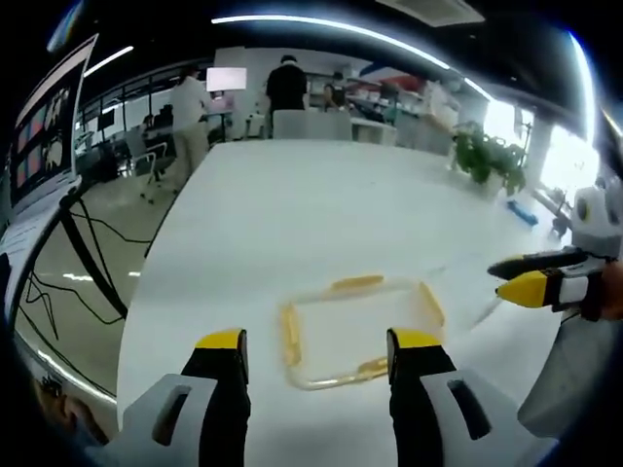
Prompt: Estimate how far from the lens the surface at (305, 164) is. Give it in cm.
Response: 65.0

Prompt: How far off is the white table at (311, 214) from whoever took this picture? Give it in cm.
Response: 39.5

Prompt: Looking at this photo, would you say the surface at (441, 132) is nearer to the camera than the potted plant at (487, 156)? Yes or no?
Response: no

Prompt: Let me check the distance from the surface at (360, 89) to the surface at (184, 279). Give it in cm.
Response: 418.5

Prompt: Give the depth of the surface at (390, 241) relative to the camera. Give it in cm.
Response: 34.2

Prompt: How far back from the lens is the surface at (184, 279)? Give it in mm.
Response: 240

